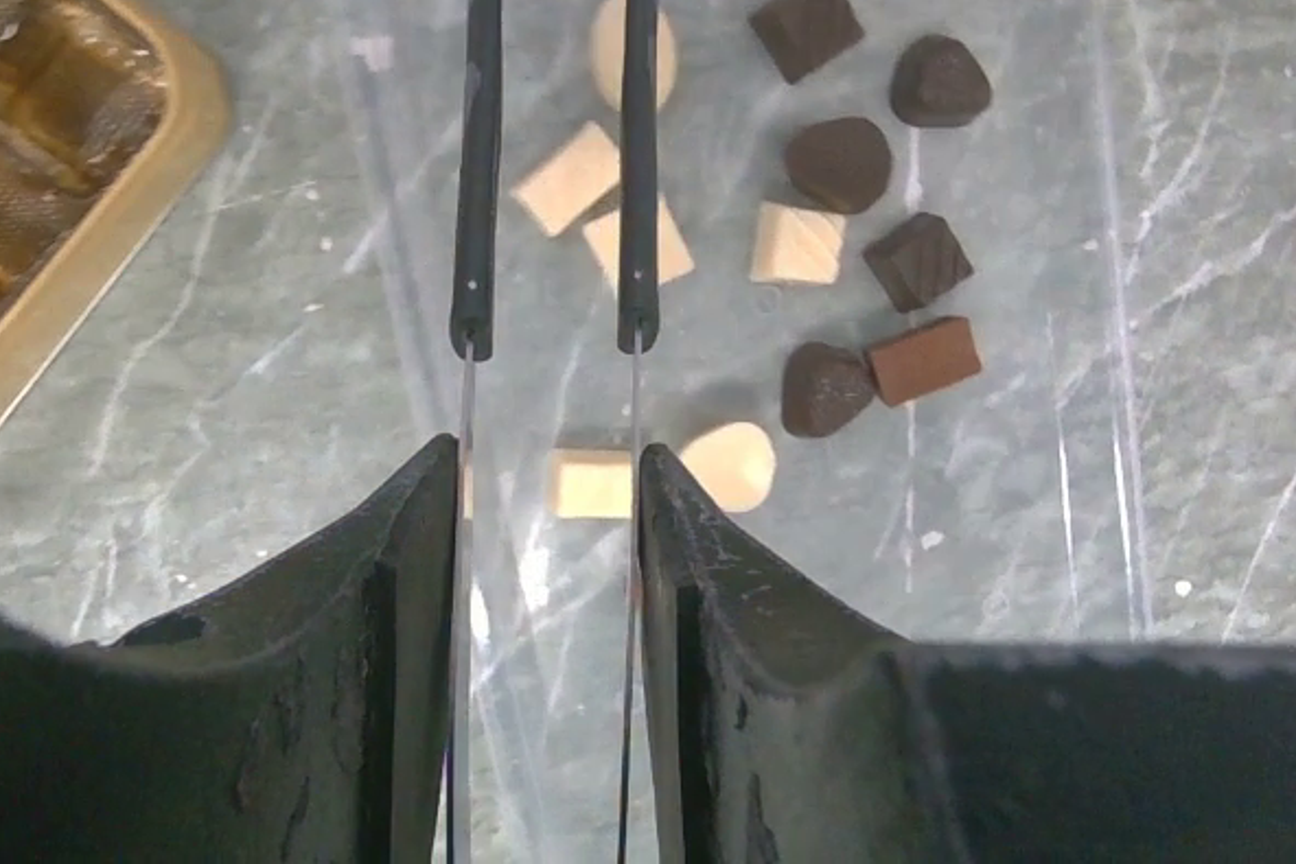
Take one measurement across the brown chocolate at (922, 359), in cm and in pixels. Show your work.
Real size ~ 3.6 cm
Endpoints: (874, 378), (972, 341)
Apparent size = sqrt((972 - 874)**2 + (378 - 341)**2) = 105 px
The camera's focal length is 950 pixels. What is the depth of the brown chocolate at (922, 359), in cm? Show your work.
Distance from the camera = focal length * real size / apparent size = 950 * 3.6 / 105 = 32.6 cm
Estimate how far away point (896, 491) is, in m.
0.344
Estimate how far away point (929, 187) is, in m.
0.327
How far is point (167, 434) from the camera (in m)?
0.301
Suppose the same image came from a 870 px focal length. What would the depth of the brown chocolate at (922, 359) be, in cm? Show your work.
Distance from the camera = focal length * real size / apparent size = 870 * 3.6 / 105 = 29.8 cm
